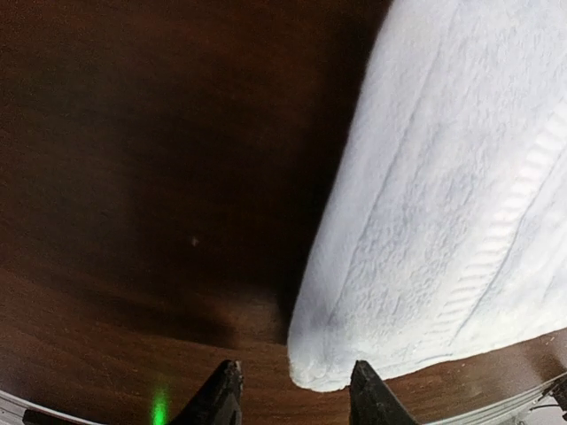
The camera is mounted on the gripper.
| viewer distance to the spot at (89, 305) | 8.4 centimeters |
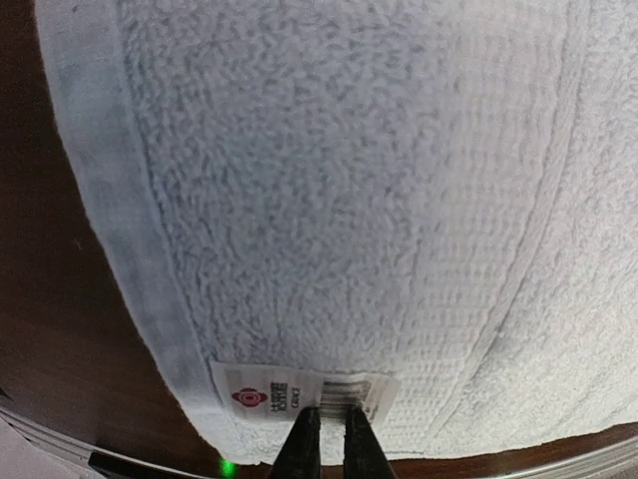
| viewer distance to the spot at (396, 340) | 6.9 centimeters |
